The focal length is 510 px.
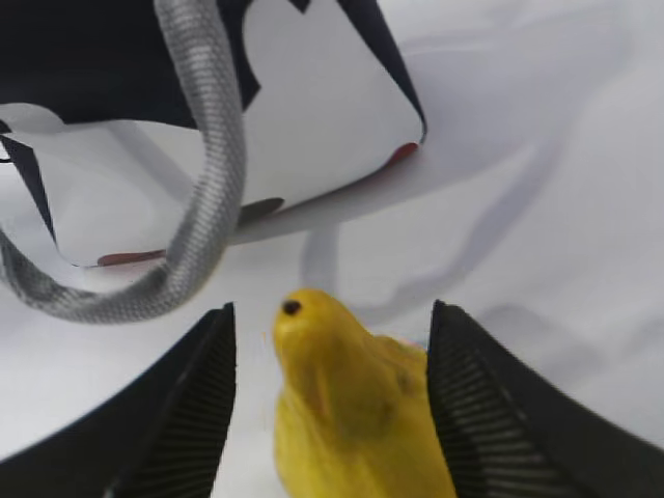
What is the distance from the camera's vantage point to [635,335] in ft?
0.63

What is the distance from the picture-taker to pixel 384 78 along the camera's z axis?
0.845 feet

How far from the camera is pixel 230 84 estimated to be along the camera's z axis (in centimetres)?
14.7

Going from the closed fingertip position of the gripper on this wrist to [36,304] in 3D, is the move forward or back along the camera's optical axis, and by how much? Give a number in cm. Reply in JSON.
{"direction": "forward", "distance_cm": 3.8}

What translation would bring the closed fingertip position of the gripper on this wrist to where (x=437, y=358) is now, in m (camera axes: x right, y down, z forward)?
(0.023, 0.002, -0.011)

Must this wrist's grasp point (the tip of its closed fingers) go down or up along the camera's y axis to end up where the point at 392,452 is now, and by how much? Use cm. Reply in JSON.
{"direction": "down", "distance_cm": 3.6}

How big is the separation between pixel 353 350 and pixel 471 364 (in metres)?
0.06

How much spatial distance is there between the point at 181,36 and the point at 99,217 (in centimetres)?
16.1

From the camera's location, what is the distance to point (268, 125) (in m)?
0.22

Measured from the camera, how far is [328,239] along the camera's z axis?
273mm

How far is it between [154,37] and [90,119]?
0.07 metres

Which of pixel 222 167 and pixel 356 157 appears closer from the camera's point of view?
pixel 222 167

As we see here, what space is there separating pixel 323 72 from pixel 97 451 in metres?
0.19

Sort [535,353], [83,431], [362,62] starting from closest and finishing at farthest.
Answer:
1. [83,431]
2. [535,353]
3. [362,62]

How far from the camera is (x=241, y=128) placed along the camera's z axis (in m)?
0.15

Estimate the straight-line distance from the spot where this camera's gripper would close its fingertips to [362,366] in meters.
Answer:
0.03

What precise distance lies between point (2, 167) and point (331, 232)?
0.31m

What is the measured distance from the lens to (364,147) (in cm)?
26.7

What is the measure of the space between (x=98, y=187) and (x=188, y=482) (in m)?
0.20

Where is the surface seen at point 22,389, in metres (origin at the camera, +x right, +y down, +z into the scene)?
(-0.158, 0.080, 0.259)

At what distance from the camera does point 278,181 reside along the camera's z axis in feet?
0.83

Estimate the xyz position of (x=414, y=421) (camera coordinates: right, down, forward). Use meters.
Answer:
(0.023, 0.054, 0.144)

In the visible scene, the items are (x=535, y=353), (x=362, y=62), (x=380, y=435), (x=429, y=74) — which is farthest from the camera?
(x=429, y=74)

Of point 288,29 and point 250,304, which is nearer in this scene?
point 288,29

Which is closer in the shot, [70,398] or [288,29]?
[288,29]

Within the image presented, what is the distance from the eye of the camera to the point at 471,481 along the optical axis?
0.09 meters

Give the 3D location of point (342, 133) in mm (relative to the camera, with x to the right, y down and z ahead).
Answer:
(4, -48, 252)
